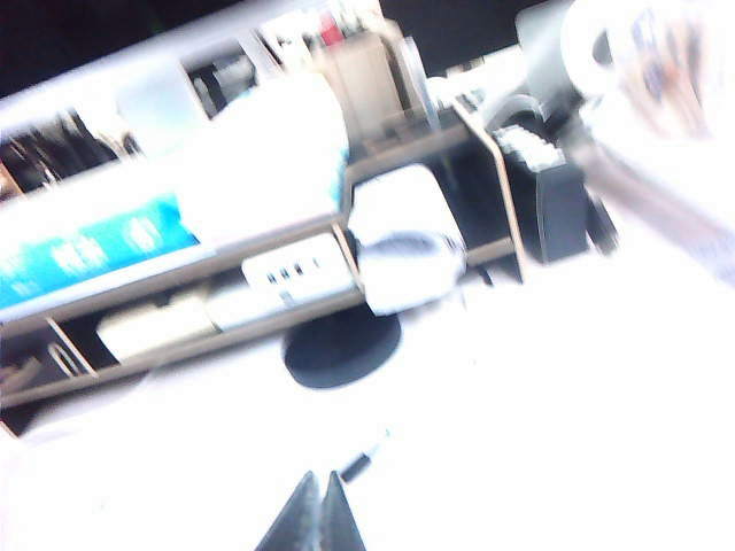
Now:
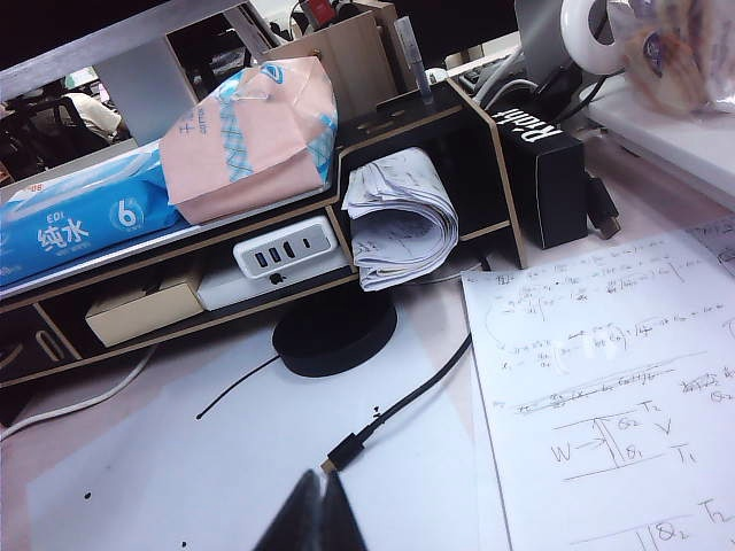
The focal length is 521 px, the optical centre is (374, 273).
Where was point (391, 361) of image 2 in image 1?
[396, 375]
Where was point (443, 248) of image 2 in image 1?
[447, 268]
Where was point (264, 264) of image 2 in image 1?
[273, 281]
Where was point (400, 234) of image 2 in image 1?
[405, 251]
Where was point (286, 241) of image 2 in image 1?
[295, 259]
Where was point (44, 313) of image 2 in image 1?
[59, 328]
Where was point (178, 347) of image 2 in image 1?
[187, 359]
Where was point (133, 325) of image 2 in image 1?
[145, 339]
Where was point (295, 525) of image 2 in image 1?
on the gripper
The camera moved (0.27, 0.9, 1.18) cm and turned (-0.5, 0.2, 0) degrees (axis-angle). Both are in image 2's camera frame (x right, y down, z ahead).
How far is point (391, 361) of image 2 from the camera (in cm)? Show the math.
Same point in image 1: (396, 375)
Lens distortion: small
With the camera's turn undone = (396, 375) rotated by (0.5, -0.2, 0) degrees = (394, 370)
Disparity in y = 370 - 361 = 9 px, too small to triangulate
Depth ~ 36.9 cm
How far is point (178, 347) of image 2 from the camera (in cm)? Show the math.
Same point in image 1: (187, 359)
Lens distortion: small
With the camera's turn undone = (187, 359) rotated by (0.5, -0.2, 0) degrees = (185, 354)
Disparity in x = 185 - 178 = 7 px, too small to triangulate
Depth ~ 49.0 cm
